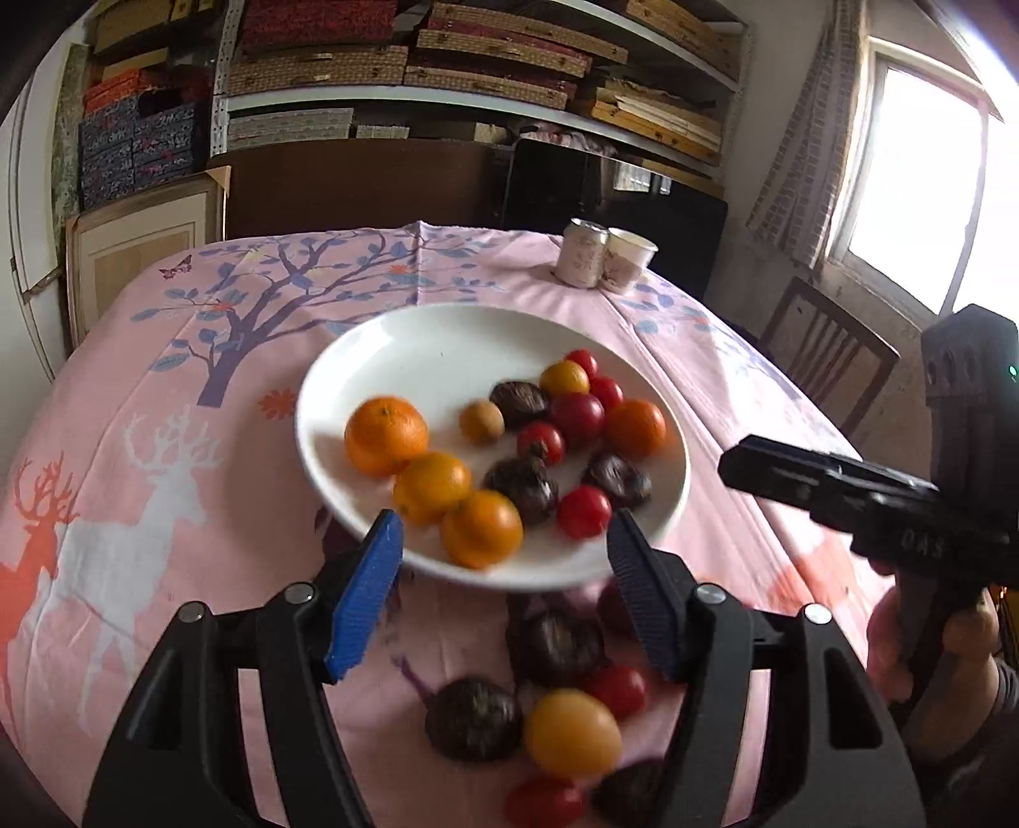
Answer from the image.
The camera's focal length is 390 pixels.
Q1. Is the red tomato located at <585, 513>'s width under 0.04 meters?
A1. yes

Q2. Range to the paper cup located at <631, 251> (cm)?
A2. ~49.1 centimeters

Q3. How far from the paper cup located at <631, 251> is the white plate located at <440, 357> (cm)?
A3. ~34.2 centimeters

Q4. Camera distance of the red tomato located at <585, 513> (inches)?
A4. ~7.7 inches

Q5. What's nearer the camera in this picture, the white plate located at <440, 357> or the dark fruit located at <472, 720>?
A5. the dark fruit

